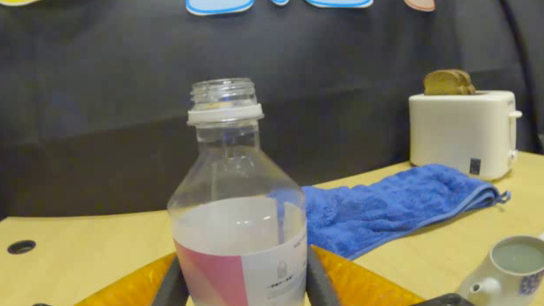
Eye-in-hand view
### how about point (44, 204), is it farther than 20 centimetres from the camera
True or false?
True.

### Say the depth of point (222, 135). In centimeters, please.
Roughly 10.5 centimetres from the viewpoint.

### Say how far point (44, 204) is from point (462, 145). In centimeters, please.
Close to 78.6 centimetres.

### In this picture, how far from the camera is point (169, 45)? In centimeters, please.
The depth is 40.6 centimetres.

